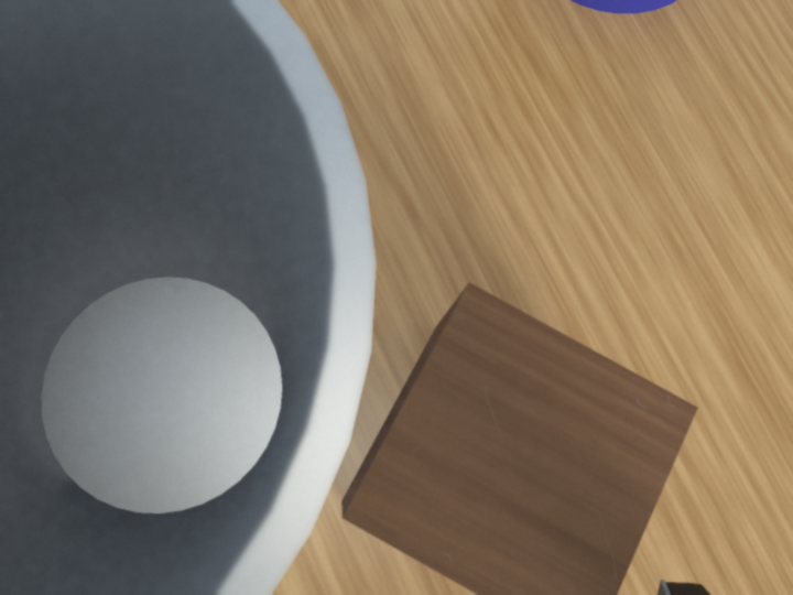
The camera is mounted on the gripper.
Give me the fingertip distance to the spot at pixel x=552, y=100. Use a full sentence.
The gap from the gripper tips to the spot at pixel x=552, y=100 is around 11.5 cm.

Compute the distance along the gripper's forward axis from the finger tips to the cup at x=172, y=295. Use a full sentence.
The cup at x=172, y=295 lies ahead of the gripper tips, along the gripper axis, by 4.6 cm.

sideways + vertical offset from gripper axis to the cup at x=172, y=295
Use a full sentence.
Relative to where the gripper currently aims, the cup at x=172, y=295 lies 3.9 cm to the left and 2.9 cm up.

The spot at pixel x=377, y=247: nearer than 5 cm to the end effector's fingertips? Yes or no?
No.

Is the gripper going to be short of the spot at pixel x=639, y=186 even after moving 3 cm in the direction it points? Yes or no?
Yes.

